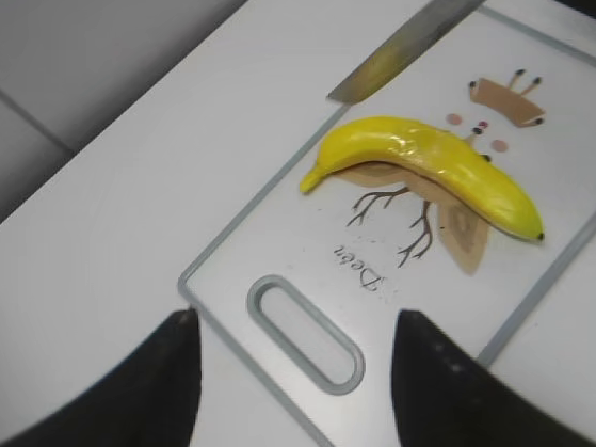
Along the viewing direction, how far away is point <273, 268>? approximately 42.7 cm
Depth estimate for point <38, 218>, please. approximately 51.1 cm
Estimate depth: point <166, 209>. approximately 47.9 cm
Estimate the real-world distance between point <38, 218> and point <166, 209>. approximately 13.8 cm
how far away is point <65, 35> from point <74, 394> approximately 32.0 cm
